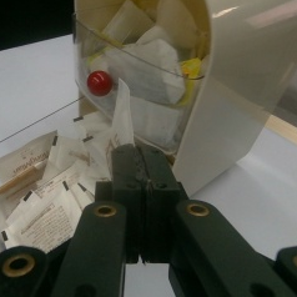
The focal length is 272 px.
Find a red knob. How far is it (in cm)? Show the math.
Location: (100, 83)
Opposite edges: (87, 83), (113, 83)
Apparent size = 113 - 87 = 26 px
Actual size ≈ 1.7 cm
Depth = focal length · actual size / apparent size = 272 · 1.7 / 26 = 17.8 cm
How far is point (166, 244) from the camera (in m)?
0.080
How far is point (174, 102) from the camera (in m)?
0.159
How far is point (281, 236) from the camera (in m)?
0.261
